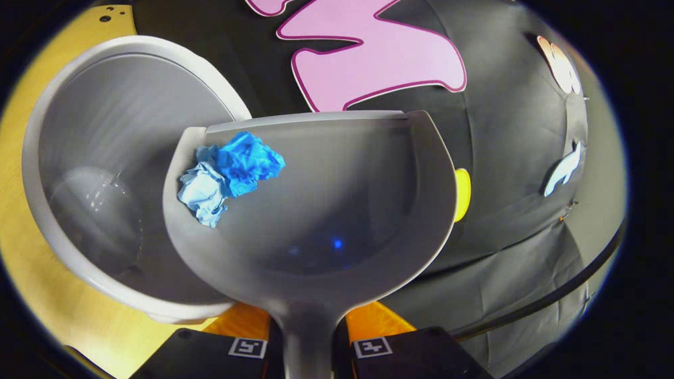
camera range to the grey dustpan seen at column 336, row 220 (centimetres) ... 15
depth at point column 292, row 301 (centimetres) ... 10
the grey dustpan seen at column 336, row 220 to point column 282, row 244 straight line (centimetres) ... 4
